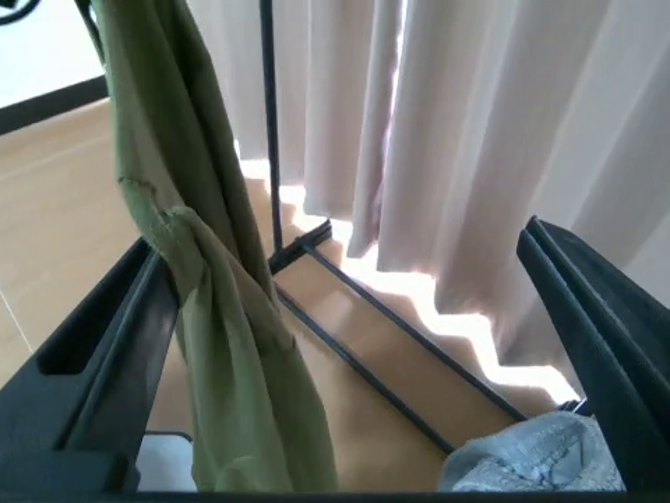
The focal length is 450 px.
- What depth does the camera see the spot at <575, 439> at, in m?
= 0.412
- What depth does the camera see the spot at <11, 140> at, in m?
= 1.625
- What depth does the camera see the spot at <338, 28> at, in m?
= 0.890
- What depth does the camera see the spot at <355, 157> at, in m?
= 1.113
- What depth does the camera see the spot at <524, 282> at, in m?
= 0.873
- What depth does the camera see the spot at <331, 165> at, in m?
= 1.156
